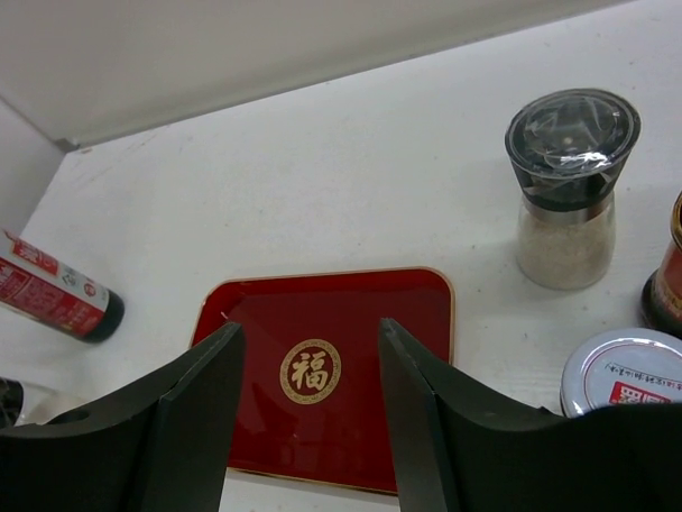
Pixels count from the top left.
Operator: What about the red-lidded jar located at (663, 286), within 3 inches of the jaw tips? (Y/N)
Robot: N
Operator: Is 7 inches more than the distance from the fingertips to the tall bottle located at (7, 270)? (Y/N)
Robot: N
